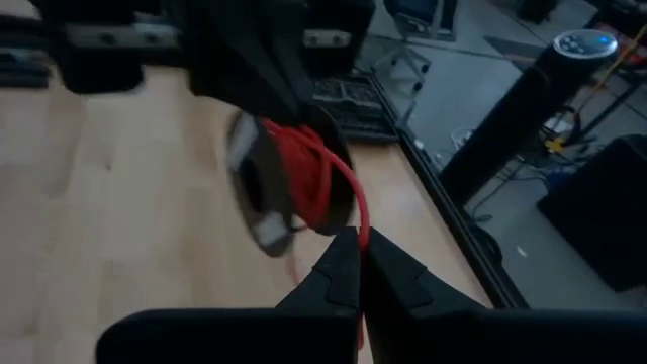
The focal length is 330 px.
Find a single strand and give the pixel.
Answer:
(363, 223)

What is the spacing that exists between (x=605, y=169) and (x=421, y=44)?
2.14 metres

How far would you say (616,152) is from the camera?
1620 millimetres

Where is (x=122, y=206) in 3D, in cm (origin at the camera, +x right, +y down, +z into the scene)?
(-24.4, 2.7, 38.9)

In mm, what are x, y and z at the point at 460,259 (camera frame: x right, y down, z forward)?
(204, 115, 498)

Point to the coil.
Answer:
(303, 167)

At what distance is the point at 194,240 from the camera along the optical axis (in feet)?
1.28

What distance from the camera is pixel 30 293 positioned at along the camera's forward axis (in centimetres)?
30.6

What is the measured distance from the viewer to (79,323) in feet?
0.99

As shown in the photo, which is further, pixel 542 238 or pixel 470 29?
pixel 470 29

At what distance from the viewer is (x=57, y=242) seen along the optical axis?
342 mm

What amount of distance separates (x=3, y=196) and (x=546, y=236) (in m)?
2.24

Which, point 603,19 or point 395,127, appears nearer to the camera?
point 395,127

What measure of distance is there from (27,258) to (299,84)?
34.7cm

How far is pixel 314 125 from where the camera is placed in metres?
0.16

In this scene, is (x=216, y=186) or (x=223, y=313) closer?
(x=223, y=313)

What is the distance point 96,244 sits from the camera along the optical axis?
1.155 feet

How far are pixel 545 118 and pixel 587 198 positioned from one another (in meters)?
1.23

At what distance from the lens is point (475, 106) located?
107.79 inches
